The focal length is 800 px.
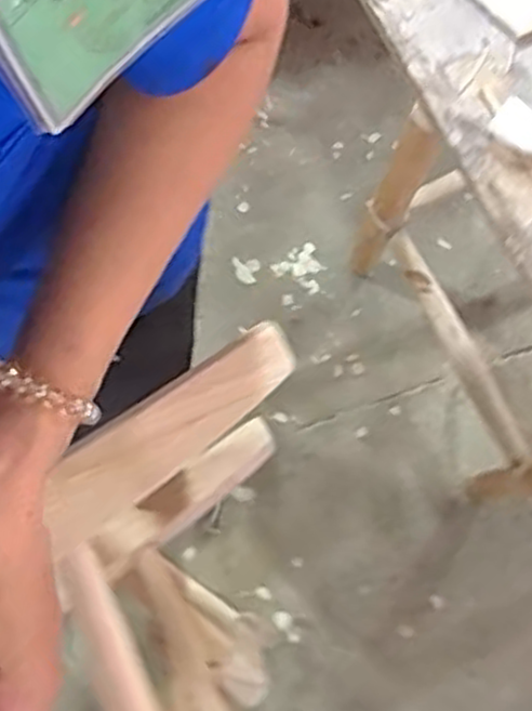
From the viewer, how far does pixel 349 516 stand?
1196 millimetres

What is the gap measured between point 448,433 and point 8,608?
0.982 m

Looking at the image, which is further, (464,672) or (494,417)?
(464,672)

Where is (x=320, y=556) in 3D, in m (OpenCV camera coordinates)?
(0.075, 0.268, 1.186)

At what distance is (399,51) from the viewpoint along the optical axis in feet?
2.013

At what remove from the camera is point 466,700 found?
46.12 inches

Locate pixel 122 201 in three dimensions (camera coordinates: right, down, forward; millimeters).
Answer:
(-57, -62, 312)

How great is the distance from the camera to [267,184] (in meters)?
1.286

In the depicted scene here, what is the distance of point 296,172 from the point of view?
1.288 metres

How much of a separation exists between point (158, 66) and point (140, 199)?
6.9cm

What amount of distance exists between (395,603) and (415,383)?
0.301 metres

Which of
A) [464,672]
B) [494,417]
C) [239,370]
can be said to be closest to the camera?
[239,370]

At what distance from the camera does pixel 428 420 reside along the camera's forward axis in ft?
3.993

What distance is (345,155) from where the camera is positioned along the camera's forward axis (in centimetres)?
128.4

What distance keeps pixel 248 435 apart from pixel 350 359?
0.477 m

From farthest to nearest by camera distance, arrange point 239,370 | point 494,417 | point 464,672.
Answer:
point 464,672, point 494,417, point 239,370

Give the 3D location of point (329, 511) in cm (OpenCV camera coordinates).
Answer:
(8.9, 21.0, 120.0)

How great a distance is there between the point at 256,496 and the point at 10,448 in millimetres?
922

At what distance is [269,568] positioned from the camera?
3.870ft

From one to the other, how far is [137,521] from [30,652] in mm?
466

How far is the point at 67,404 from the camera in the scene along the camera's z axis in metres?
0.306

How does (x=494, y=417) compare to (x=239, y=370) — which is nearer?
(x=239, y=370)
